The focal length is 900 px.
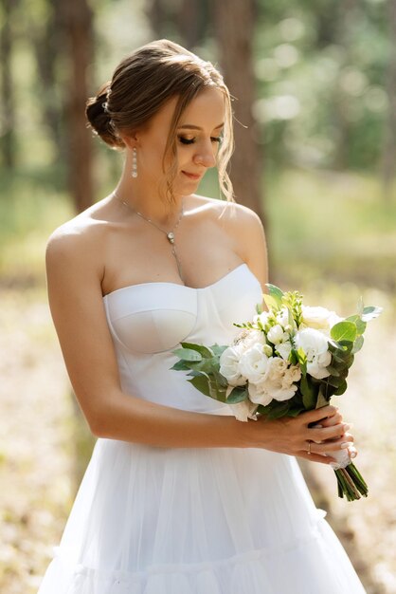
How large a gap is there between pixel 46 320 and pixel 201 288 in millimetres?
8759

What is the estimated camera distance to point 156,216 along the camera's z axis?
2939 mm

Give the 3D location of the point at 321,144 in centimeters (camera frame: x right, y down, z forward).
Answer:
(370, -455, 2692)

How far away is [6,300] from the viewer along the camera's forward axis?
1247 centimetres

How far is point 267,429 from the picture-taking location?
8.18 feet

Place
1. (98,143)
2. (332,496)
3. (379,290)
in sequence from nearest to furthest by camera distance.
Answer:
(332,496) < (379,290) < (98,143)

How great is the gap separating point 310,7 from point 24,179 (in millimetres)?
10465

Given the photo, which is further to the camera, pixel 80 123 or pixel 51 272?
pixel 80 123

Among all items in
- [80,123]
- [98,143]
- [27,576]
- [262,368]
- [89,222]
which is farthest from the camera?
[98,143]

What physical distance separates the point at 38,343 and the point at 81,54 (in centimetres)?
347

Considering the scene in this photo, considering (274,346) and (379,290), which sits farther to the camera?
(379,290)

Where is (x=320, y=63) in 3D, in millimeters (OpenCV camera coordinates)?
(3585, -6824, 26281)

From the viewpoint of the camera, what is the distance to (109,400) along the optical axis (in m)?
2.58

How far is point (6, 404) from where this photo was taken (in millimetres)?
8133

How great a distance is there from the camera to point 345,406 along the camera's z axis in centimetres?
756

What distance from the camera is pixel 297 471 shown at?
3.01 m

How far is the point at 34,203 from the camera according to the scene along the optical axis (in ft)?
68.5

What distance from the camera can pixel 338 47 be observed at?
29.3 meters

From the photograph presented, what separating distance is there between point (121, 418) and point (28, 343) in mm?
8001

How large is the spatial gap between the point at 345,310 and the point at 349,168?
18702mm

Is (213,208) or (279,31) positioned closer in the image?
(213,208)

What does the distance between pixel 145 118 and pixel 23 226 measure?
1622 centimetres

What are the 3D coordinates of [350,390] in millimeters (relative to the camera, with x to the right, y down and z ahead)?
(1349, 828, 7977)
